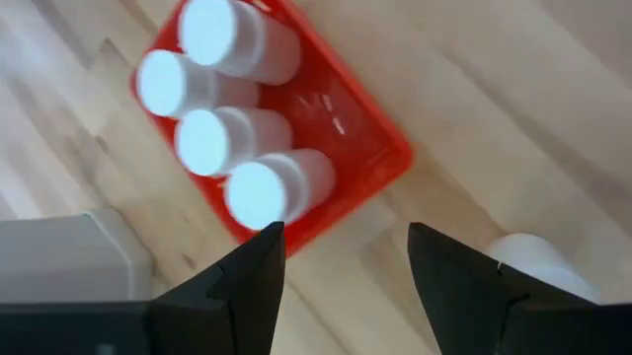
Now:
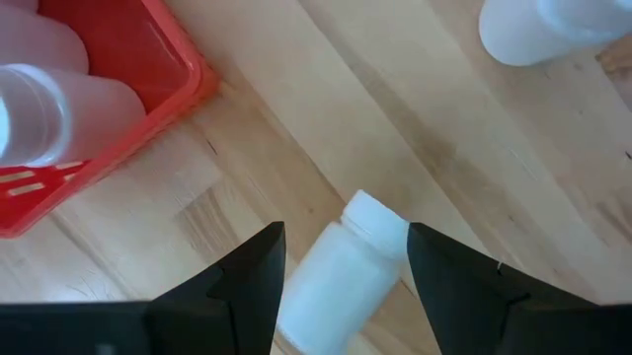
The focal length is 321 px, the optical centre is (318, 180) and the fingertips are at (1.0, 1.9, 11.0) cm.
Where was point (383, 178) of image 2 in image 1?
[553, 215]
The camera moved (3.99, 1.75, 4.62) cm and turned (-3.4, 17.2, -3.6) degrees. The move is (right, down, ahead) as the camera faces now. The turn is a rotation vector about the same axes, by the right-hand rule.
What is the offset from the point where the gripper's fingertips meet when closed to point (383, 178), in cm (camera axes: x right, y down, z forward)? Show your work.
Match in image 1: (553, 215)
Lens distortion: small
With the camera's turn undone = (553, 215) rotated by (3.4, -17.2, 3.6) degrees = (426, 202)
Disparity in x = 426 - 383 = 43 px
Pixels from centre = 426 - 318 = 108 px
Depth = (focal length * move right - pixels from centre * move ahead) / disparity = (321 * 3.99 - 108 * 4.62) / 43 = (1280.79 - 498.96) / 43 = 781.83 / 43 = 18.2 cm
Right of the camera = (x - centre x) * depth / focal length = (383 - 318) * 18.2 / 321 = 3.7 cm
Down from the camera = (y - centre y) * depth / focal length = (178 - 180) * 18.2 / 321 = -0.1 cm
From the fingertips = (right, down, depth) - fingertips = (3.7, -0.1, 18.2) - (1.0, 1.9, 11.0) = (2.7, -2.0, 7.2) cm
Would the fingertips close on that exact spot? no
